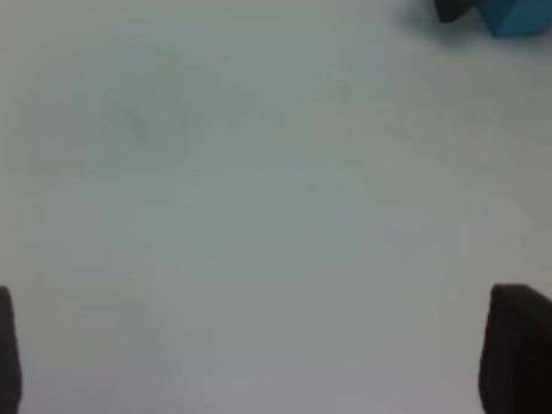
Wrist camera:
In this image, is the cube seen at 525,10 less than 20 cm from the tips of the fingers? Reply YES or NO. NO
